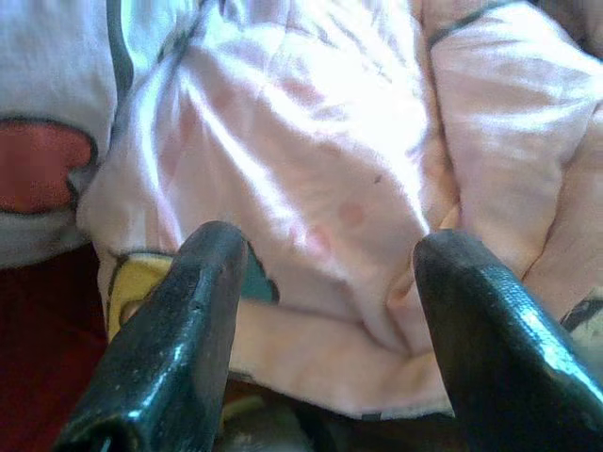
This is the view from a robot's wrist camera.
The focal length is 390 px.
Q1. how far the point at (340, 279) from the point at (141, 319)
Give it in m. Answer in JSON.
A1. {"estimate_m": 0.143}

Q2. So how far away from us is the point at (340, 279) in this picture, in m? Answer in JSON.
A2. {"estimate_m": 0.198}

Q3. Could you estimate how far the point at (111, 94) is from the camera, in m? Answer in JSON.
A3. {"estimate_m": 0.180}

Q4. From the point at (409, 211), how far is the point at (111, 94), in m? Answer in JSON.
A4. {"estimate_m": 0.155}

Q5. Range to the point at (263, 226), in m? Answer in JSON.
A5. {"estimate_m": 0.197}

